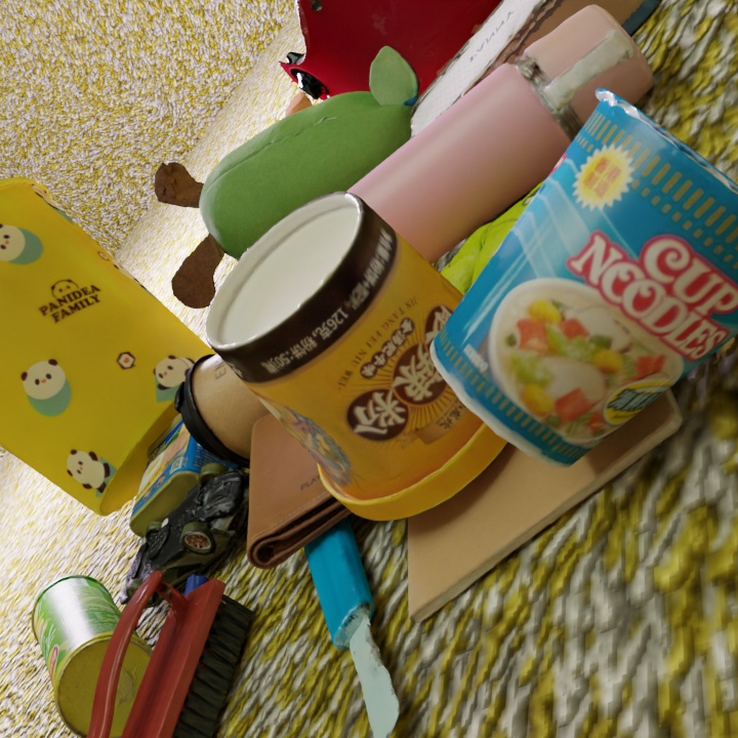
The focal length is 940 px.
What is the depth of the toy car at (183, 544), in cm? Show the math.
Edge pixels: (119, 602), (248, 478)
Actual size across the view ~ 13.3 cm
Size in pixels = sqrt((248 - 119)**2 + (602 - 478)**2) = 179 px
Depth = focal length * actual size / size in pixels = 940 * 13.3 / 179 = 69.8 cm
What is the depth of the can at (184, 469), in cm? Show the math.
Edge pixels: (206, 450), (130, 529)
Actual size across the view ~ 8.9 cm
Size in pixels = sqrt((206 - 130)**2 + (529 - 450)**2) = 110 px
Depth = focal length * actual size / size in pixels = 940 * 8.9 / 110 = 76.1 cm
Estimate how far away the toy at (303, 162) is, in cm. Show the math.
Edge pixels: (172, 282), (418, 80)
Actual size across the view ~ 25.8 cm
Size in pixels = sqrt((418 - 172)**2 + (282 - 80)**2) = 318 px
Depth = focal length * actual size / size in pixels = 940 * 25.8 / 318 = 76.3 cm
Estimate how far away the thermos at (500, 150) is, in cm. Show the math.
Edge pixels: (394, 227), (629, 34)
Actual size across the view ~ 16.9 cm
Size in pixels = sqrt((629 - 394)**2 + (227 - 34)**2) = 304 px
Depth = focal length * actual size / size in pixels = 940 * 16.9 / 304 = 52.3 cm
